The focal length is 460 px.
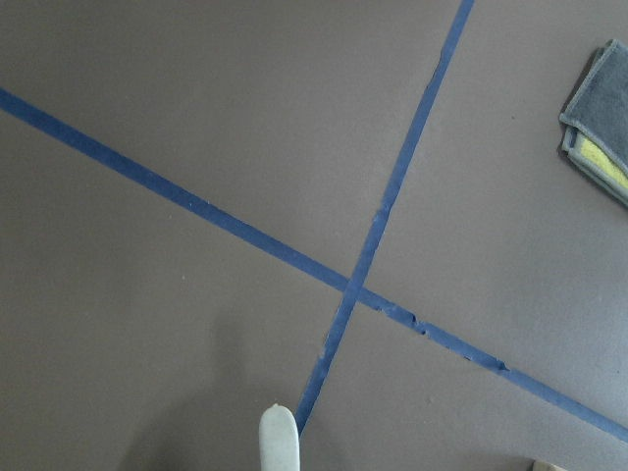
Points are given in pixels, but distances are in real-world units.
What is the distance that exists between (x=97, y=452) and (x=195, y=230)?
0.416 ft

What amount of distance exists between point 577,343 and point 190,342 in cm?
29.2

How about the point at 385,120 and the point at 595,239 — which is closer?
the point at 385,120

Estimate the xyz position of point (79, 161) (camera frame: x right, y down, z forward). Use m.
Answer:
(-0.129, -0.042, 0.251)

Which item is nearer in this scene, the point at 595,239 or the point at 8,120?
the point at 8,120

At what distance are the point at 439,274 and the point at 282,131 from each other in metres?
0.145

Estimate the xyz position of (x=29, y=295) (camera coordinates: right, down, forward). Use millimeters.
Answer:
(-146, 30, 234)

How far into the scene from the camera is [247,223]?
0.278m

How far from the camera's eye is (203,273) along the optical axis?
0.264m

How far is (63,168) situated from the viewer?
0.247m

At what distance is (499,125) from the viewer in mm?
359

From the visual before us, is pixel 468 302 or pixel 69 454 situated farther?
pixel 468 302

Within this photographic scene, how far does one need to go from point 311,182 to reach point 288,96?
0.192ft

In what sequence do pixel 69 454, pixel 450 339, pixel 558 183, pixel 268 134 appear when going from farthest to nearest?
pixel 558 183 > pixel 450 339 > pixel 268 134 > pixel 69 454

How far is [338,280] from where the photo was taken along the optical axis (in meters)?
0.293

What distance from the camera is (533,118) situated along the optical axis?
1.224 feet

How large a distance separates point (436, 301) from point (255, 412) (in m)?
0.141

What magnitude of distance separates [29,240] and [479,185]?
0.295m

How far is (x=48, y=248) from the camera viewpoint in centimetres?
23.9

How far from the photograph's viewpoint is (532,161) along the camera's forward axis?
0.366m

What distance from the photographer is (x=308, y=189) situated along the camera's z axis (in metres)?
0.295

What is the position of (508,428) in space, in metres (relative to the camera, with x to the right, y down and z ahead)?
(0.137, 0.134, 0.321)

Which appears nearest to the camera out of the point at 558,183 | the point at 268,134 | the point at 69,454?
the point at 69,454
